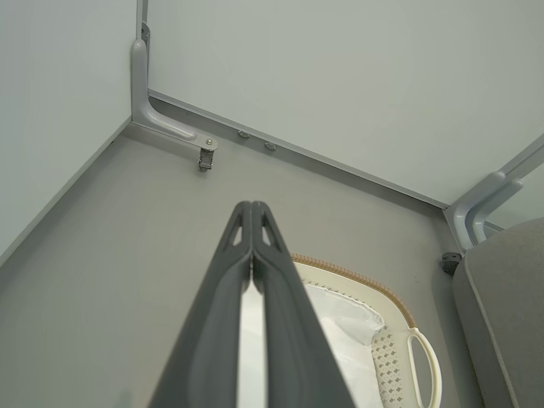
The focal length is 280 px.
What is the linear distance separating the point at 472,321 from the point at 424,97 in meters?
0.488

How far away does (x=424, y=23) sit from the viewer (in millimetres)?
533

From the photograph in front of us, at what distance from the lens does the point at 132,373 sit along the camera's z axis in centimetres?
38.7

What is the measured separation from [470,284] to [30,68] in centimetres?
83.9

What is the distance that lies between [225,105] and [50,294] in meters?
0.544

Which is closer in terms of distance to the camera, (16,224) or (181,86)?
(16,224)

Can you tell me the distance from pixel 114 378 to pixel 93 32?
0.498 meters

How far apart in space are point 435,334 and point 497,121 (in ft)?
1.650

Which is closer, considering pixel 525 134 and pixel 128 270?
pixel 128 270

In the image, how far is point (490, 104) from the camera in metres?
0.636

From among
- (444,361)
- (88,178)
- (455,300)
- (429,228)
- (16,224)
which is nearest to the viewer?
(16,224)

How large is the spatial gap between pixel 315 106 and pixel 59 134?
21.03 inches

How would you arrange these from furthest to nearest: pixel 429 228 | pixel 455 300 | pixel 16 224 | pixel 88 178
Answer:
pixel 429 228 → pixel 455 300 → pixel 88 178 → pixel 16 224

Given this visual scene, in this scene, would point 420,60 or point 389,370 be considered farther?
point 420,60

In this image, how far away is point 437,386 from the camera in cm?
37.6

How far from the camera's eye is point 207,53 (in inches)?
23.67

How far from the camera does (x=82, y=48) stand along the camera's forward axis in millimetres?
347

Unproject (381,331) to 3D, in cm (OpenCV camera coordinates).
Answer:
(18.3, 21.4, 48.6)

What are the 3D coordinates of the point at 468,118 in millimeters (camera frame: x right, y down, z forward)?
(452, -197, 665)

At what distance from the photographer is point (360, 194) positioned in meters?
0.862

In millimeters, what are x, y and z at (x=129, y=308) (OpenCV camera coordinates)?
(-233, 173, 436)

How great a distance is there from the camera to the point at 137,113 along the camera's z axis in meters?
0.576

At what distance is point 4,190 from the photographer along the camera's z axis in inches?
11.76
